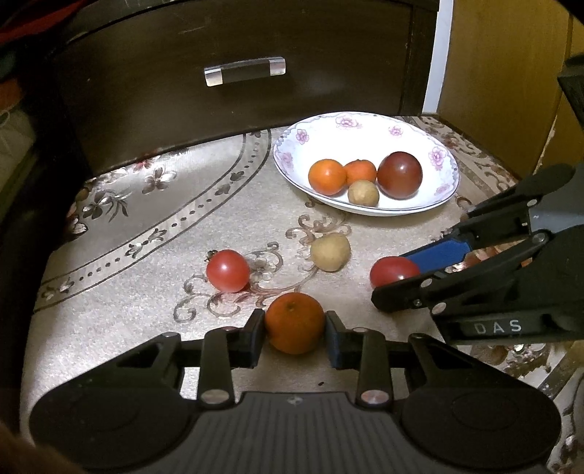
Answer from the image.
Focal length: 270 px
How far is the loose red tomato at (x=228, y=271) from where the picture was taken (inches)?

Around 6.6 in.

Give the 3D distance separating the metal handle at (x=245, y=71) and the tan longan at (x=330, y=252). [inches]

Around 8.6 in.

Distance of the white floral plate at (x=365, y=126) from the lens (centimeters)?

Around 29.0 cm.

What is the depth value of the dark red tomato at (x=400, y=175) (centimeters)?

Around 20.7 cm.

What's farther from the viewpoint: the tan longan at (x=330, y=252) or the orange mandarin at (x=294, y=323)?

The tan longan.

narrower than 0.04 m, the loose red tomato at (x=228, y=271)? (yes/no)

Yes.

